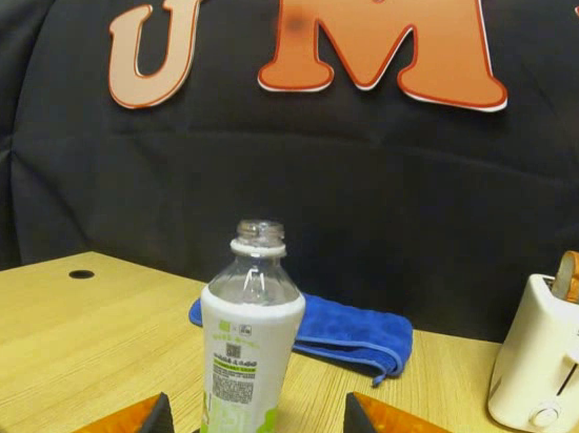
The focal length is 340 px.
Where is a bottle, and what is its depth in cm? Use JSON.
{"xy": [254, 304], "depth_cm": 15.5}
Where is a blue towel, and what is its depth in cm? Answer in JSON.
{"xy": [352, 335], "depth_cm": 37.0}
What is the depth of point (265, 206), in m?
0.50
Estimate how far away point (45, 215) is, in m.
0.71
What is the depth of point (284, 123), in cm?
44.3
